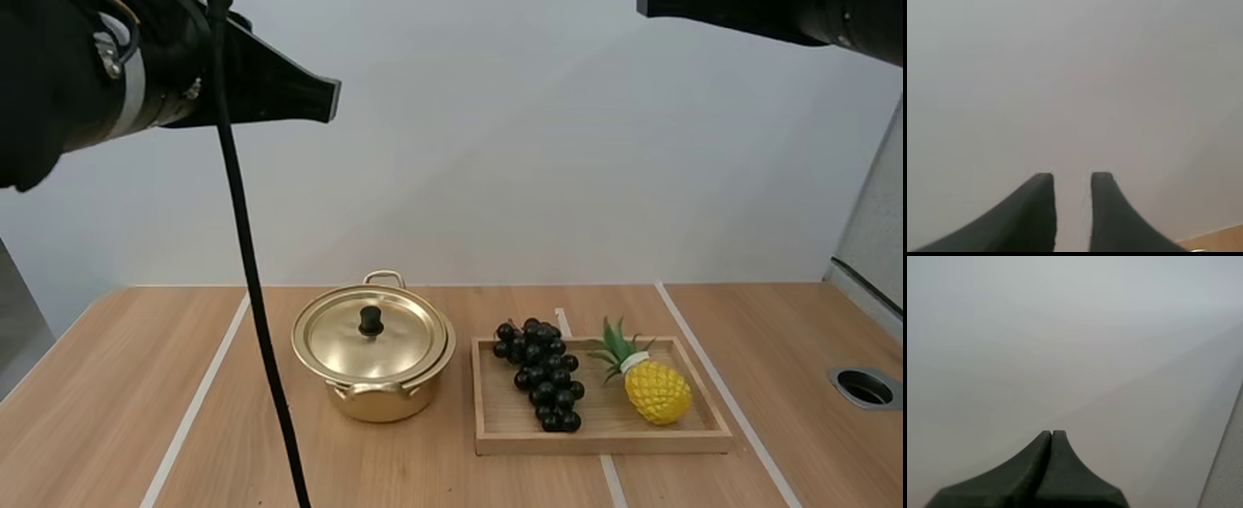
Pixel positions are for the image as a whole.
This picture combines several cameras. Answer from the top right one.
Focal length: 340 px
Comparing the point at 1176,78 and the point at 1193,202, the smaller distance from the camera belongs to the point at 1176,78.
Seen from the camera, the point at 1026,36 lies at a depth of 39.7 cm.
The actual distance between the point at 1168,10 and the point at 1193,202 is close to 30.3 cm.
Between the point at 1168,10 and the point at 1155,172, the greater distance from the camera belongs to the point at 1155,172.
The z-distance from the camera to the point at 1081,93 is 43.4 cm.
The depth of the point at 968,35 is 39.7 cm.
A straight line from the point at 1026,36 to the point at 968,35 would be 6.5 cm long.
